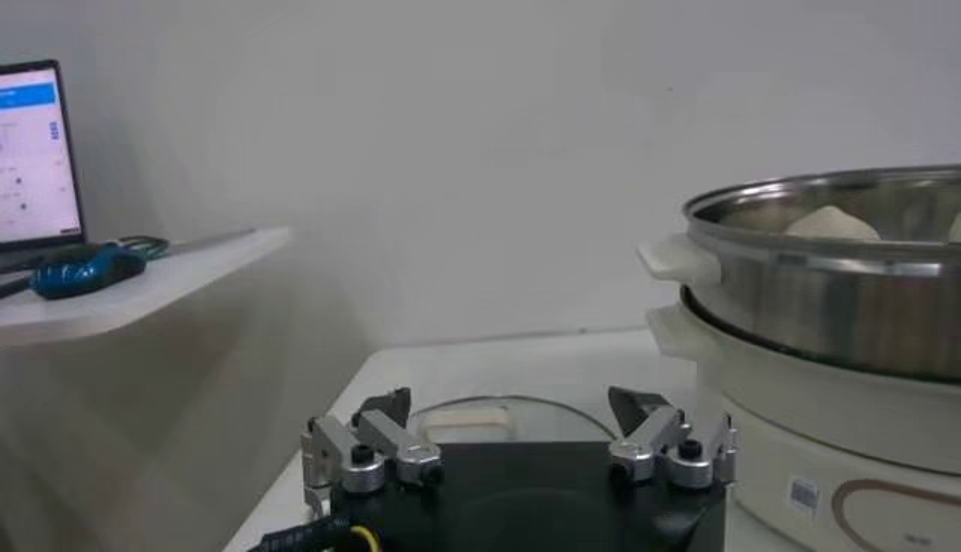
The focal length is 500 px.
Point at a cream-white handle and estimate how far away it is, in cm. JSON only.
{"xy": [679, 261], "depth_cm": 34.5}
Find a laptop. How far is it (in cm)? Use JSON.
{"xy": [41, 215], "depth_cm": 65.3}
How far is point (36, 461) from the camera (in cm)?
89.1
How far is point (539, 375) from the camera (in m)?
0.621
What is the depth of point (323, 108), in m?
0.677
